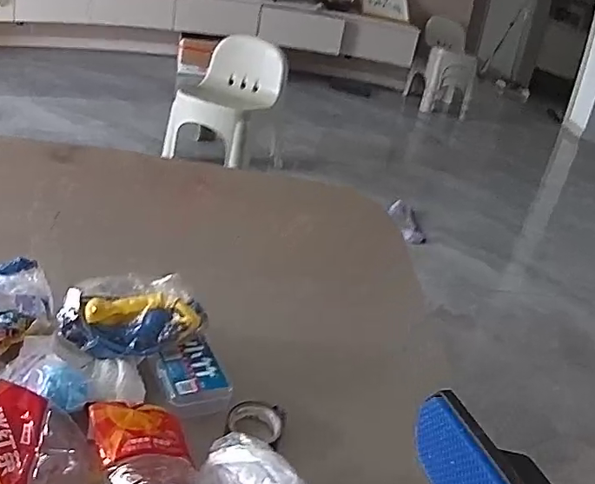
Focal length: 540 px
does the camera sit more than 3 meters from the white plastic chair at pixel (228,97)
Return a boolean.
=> false
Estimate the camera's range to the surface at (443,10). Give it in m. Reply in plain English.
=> 2.98 meters or so.
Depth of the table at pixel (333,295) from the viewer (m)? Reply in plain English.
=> That's 0.62 meters.
